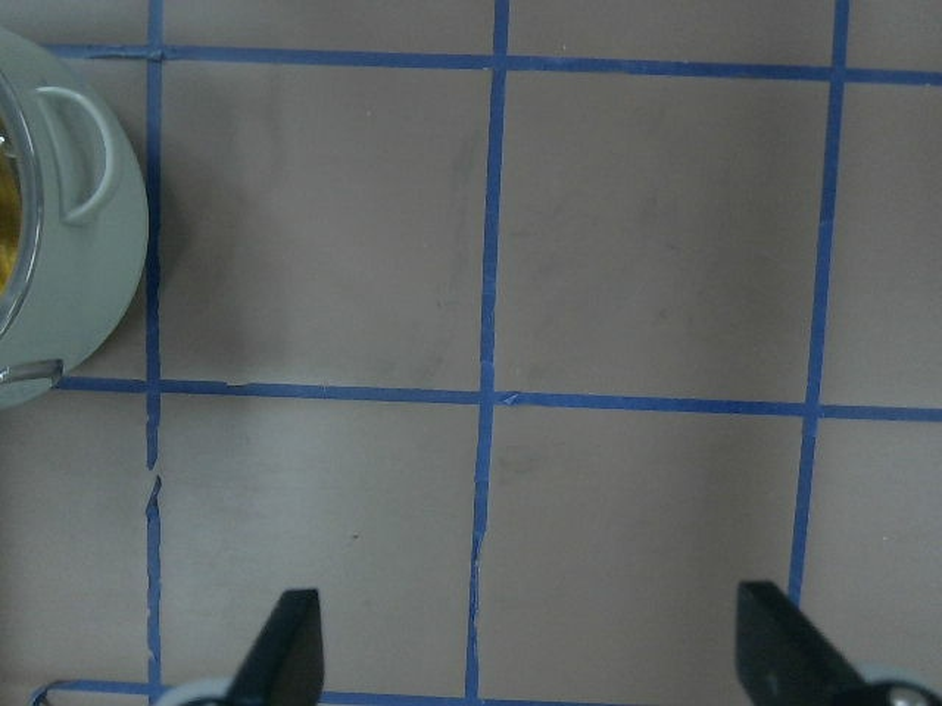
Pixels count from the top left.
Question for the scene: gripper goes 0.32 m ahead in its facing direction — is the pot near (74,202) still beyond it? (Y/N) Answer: N
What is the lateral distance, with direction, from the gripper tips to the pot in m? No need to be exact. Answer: Estimate: 0.23 m left.
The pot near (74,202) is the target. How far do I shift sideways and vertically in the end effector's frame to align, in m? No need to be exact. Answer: Move the gripper 0.23 m left and 0.12 m up.
